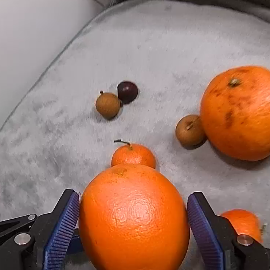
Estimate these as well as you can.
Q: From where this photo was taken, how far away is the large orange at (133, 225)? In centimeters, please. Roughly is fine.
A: approx. 10 cm
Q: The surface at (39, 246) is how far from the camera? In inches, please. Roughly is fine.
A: approx. 3 in
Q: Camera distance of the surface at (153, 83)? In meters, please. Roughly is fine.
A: approx. 0.24 m
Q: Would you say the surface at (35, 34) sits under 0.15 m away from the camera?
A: no
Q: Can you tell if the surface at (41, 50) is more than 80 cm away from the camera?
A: no
